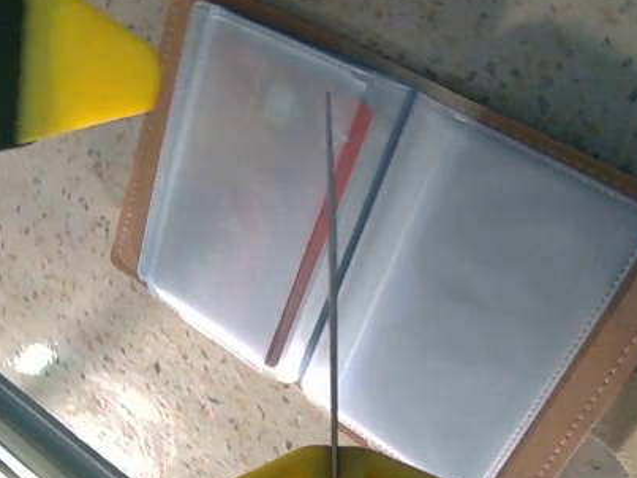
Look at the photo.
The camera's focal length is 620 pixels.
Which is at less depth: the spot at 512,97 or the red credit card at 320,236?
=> The spot at 512,97
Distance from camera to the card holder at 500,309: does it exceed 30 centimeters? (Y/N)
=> N
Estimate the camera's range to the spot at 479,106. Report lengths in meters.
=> 0.149 meters
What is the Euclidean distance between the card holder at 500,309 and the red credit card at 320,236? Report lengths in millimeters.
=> 51 millimeters
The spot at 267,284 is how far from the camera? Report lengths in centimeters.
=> 18.3 centimeters
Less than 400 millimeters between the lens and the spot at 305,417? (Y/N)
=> Y
